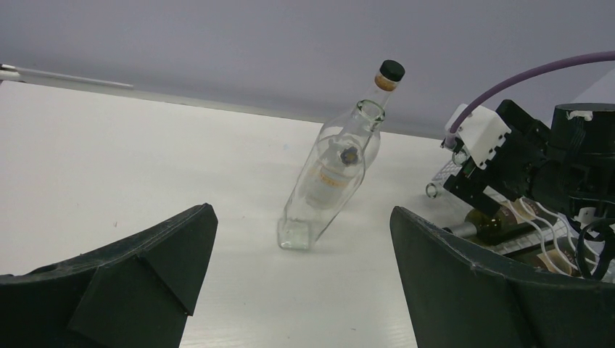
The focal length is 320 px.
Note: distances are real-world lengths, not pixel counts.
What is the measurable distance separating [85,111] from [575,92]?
103.3 cm

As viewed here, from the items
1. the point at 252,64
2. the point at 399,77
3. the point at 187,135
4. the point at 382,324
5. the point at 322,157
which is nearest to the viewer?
the point at 322,157

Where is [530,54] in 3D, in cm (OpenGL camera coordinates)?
(45.2, 25.6, -64.2)

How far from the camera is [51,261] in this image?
35.8 centimetres

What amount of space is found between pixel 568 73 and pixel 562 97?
0.251 ft

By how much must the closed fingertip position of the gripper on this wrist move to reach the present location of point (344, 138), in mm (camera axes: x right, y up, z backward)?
(37, 55, -162)

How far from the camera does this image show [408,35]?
57.1 centimetres

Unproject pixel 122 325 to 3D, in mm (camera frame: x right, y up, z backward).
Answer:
(-46, -36, -76)

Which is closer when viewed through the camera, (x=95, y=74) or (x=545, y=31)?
(x=95, y=74)

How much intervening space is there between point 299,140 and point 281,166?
79 millimetres

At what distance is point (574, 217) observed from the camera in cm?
31.2

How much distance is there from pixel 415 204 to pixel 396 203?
0.138 feet

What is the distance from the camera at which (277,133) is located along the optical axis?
1.960 ft

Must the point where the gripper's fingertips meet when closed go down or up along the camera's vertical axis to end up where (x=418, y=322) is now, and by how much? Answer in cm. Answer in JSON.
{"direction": "down", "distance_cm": 3.5}

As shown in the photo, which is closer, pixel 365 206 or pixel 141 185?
pixel 141 185

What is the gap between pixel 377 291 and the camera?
46.8 cm

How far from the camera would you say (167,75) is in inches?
22.22

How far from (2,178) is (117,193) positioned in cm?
13.0

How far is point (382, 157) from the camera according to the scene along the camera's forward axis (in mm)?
652

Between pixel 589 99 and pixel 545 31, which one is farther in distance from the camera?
pixel 589 99

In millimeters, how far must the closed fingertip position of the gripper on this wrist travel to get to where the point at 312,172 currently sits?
199

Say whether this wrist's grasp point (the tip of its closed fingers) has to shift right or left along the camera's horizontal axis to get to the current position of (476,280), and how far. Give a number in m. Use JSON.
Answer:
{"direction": "right", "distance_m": 0.044}

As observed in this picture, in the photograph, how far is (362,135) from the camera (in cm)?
30.0

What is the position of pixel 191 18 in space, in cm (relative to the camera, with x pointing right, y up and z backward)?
(-19.0, 25.1, -49.1)

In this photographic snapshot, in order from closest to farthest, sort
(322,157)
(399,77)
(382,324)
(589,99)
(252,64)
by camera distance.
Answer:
(322,157), (399,77), (382,324), (252,64), (589,99)

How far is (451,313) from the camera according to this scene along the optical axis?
0.086m
